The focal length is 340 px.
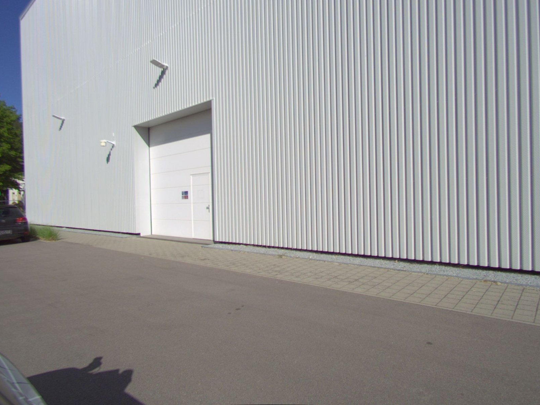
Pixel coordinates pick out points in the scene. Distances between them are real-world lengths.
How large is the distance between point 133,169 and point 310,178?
8.62m

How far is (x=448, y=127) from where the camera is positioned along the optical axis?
19.5 feet

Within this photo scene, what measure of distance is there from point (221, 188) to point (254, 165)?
1470 millimetres

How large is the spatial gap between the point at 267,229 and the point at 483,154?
5.09 m

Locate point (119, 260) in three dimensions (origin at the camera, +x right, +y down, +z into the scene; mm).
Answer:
(-3811, 1419, 8617)

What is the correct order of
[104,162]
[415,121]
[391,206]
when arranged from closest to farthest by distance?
[415,121] < [391,206] < [104,162]

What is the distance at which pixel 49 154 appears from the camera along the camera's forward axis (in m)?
20.6

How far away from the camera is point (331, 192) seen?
7.53 meters

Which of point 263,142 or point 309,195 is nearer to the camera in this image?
point 309,195

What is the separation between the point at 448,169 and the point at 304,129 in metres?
3.34

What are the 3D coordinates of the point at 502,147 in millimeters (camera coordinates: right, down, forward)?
(3776, -868, 5424)

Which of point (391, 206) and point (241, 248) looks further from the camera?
point (241, 248)

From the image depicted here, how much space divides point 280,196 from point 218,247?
244cm

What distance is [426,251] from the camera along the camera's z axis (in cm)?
623

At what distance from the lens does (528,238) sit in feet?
17.2

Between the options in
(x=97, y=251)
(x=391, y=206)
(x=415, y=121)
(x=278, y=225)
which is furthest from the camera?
(x=97, y=251)

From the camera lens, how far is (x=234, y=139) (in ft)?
31.4

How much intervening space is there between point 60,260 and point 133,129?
631cm

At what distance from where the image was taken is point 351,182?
284 inches

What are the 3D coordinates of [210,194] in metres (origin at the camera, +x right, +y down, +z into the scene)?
(-2.00, -0.25, 11.40)

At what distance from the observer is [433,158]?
6.14m

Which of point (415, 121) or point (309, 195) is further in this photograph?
point (309, 195)

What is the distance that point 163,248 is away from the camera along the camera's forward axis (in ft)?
33.8
